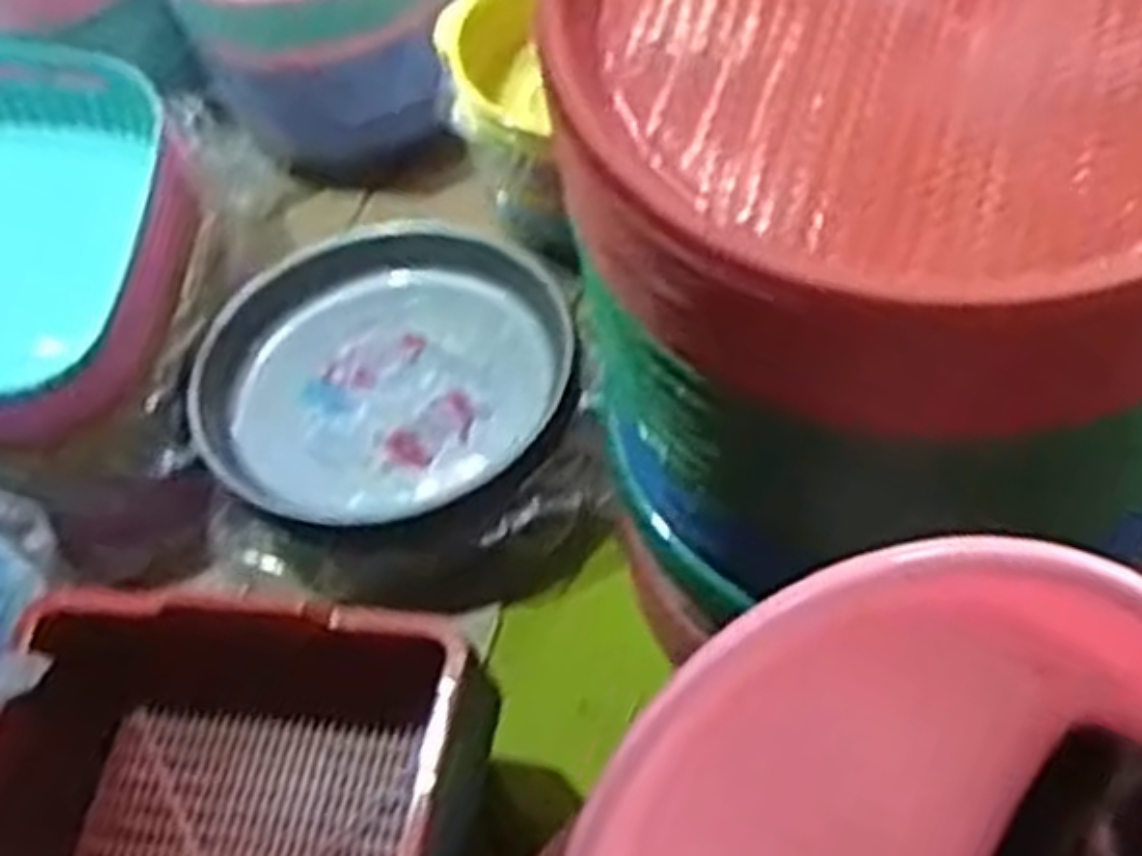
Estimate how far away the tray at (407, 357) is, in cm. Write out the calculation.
Endpoints: (186, 391), (578, 389)
True size ≈ 30.6 cm
Size in pixels = √((578 − 186)² + (391 − 389)²) = 392 px
Focal length ≈ 1350 px
Depth = focal length × true size ÷ size in pixels = 1350 × 30.6 ÷ 392 = 105.4 cm
